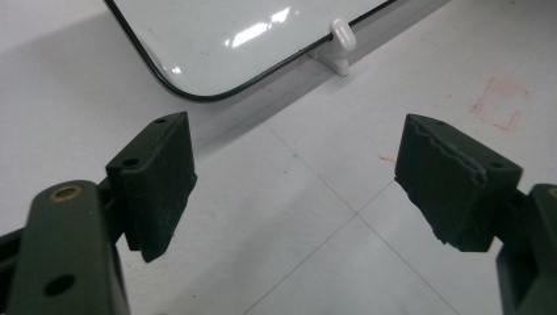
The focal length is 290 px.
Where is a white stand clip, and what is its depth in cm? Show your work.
Pixel: (331, 53)
Opposite edges: (327, 65), (351, 31)
Size in pixels = √((351 - 327)² + (65 - 31)²) = 42 px
True size ≈ 3.0 cm
Distance from the camera = focal length · true size / size in pixels = 290 · 3.0 / 42 = 20.7 cm
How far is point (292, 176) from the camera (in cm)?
17.0
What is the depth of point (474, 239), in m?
0.078
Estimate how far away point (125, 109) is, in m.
0.200
